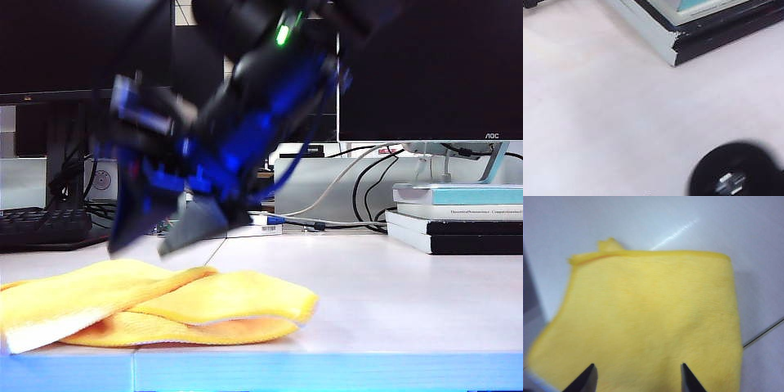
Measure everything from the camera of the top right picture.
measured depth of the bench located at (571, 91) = 62 centimeters
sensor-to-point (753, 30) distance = 81 centimeters
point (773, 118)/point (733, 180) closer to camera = Point (733, 180)
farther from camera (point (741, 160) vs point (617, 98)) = Point (617, 98)
